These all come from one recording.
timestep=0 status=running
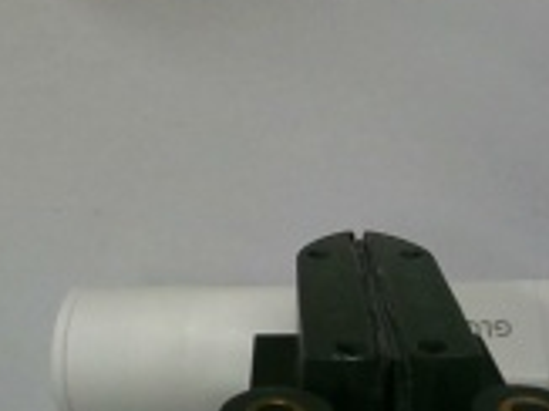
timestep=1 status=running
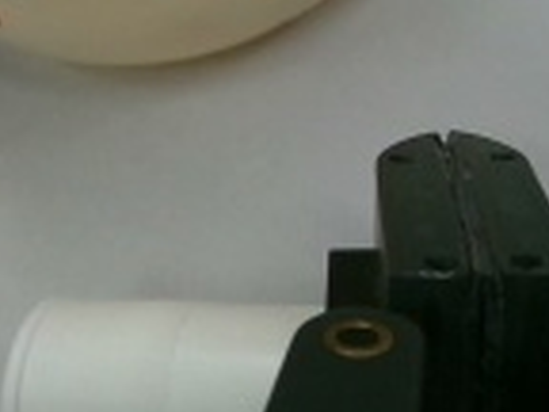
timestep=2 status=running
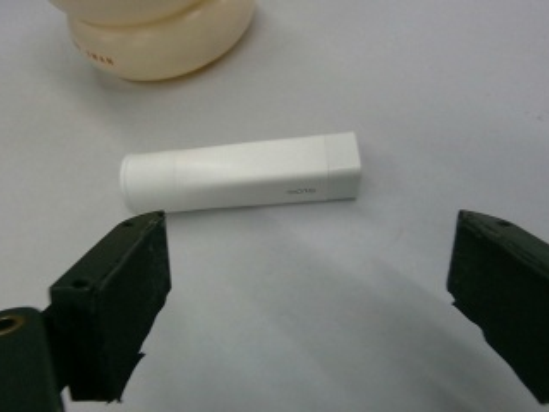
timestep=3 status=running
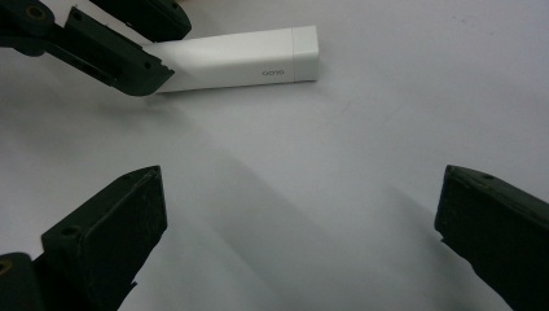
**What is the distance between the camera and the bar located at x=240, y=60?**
That's 129 mm.

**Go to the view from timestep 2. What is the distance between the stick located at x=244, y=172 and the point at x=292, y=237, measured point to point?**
Around 30 mm, point to point.

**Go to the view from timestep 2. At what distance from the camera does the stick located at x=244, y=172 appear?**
The depth is 134 mm.

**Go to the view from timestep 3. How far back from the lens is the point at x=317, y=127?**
Around 129 mm.

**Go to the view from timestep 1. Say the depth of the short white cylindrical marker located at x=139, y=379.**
Roughly 94 mm.

